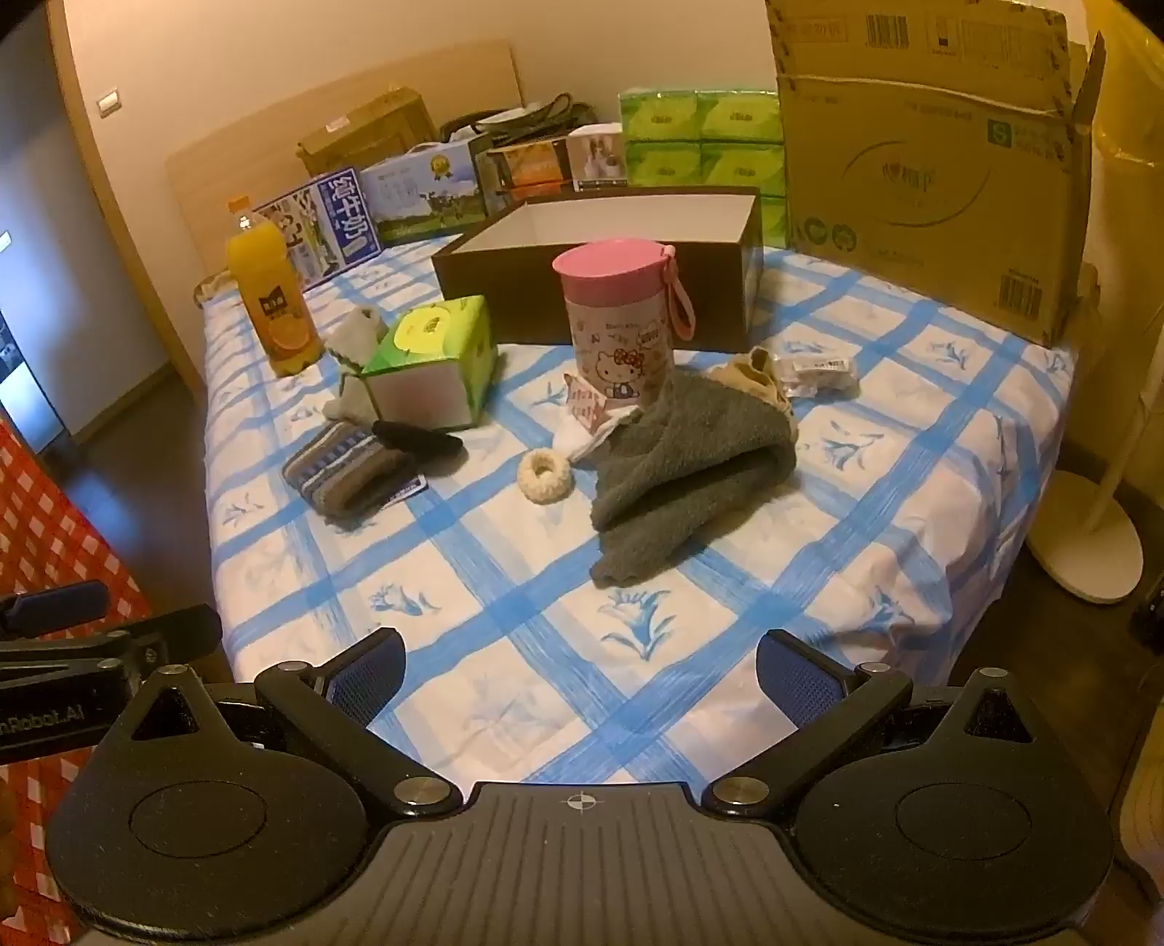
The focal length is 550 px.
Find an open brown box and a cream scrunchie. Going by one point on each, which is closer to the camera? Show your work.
Open brown box: pixel (507, 290), depth ≈ 55.2 cm
Cream scrunchie: pixel (543, 474), depth ≈ 42.9 cm
Comparison: 42.9 < 55.2
Closer: cream scrunchie
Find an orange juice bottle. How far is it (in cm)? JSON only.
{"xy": [269, 298], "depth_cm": 62.0}
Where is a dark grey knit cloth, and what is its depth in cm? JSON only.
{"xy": [684, 466], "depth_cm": 34.1}
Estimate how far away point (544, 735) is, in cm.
27.6
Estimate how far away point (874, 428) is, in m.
0.40
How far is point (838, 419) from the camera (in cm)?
41.7
